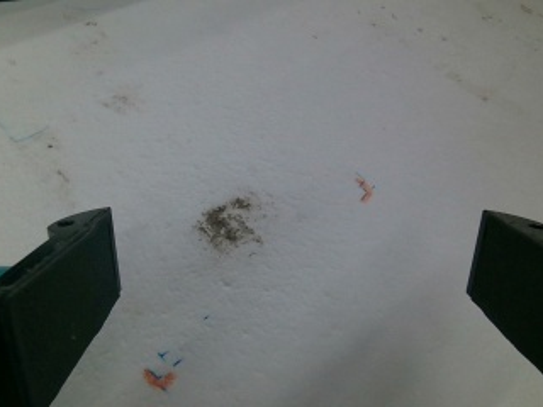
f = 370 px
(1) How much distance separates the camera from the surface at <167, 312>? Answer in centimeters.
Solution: Approximately 11.7 centimetres
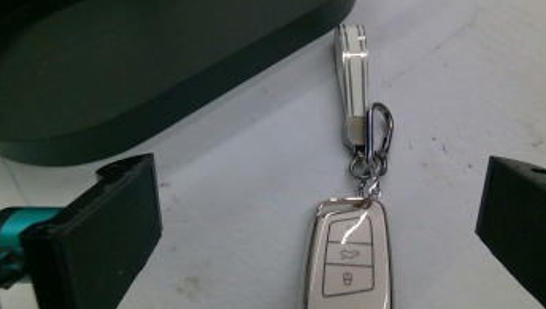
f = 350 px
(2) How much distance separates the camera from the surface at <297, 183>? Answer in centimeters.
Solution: Approximately 19.3 centimetres
